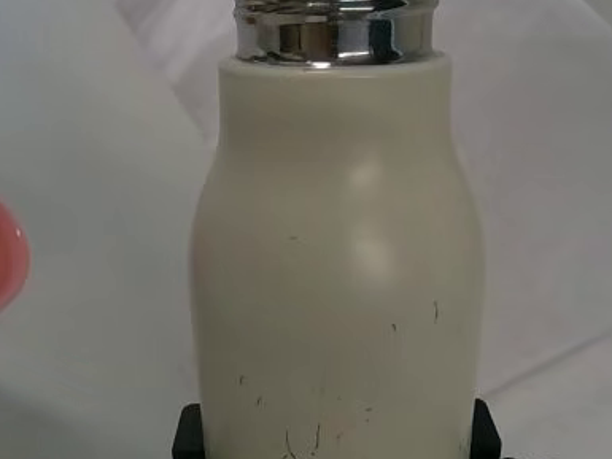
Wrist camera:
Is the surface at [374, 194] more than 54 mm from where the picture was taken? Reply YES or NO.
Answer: YES
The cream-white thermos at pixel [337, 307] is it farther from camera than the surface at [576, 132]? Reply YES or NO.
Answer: NO
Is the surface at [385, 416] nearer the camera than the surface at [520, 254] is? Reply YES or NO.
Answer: YES
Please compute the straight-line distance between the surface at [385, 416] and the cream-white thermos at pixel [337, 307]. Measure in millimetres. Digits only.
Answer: 28
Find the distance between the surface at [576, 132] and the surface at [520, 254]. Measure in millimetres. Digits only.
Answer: 104
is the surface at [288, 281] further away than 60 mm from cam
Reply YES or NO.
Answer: YES
